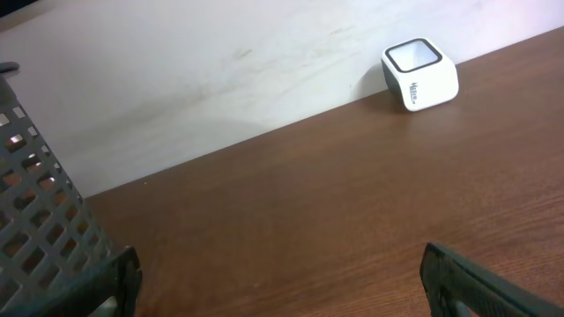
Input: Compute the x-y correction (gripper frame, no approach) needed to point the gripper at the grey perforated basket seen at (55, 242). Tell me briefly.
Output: You'd move 23.5 centimeters to the left and 13.4 centimeters down.
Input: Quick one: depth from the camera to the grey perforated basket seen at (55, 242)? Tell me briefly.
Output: The grey perforated basket sits about 29.3 centimeters away.
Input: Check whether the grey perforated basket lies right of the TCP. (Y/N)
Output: N
